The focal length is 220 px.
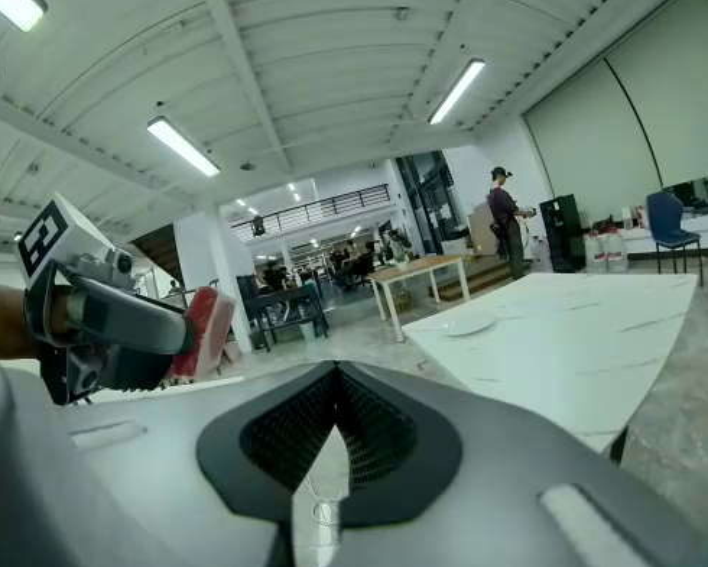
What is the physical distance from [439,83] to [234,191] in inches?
140.50

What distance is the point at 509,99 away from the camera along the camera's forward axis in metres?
2.50

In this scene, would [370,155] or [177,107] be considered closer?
[177,107]

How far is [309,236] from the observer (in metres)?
4.92

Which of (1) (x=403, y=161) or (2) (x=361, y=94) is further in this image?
(1) (x=403, y=161)

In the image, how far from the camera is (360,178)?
16.142 ft

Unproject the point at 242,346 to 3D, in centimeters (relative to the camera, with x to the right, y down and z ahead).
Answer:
(-190.8, 112.6, 347.2)

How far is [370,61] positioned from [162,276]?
216.75 inches

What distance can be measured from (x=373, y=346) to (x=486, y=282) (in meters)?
2.20

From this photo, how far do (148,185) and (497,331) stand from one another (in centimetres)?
382.9

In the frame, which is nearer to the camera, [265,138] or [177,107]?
[177,107]

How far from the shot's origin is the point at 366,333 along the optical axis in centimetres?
306.4

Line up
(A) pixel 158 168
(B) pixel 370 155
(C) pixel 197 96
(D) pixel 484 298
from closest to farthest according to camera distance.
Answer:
1. (D) pixel 484 298
2. (C) pixel 197 96
3. (A) pixel 158 168
4. (B) pixel 370 155

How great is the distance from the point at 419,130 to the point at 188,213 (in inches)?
173.86

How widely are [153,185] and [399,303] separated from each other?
411.4cm

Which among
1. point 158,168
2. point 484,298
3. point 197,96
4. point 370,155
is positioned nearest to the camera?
point 484,298

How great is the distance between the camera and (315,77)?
1.60m

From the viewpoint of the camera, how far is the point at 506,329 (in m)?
0.55

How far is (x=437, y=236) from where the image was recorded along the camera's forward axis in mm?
5190

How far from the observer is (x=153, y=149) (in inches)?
66.46

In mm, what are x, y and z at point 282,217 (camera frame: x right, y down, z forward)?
(-1674, -1520, 4754)

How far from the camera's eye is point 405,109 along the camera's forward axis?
100.79 inches

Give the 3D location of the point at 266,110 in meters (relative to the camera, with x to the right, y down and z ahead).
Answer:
(-0.869, -1.710, 1.668)
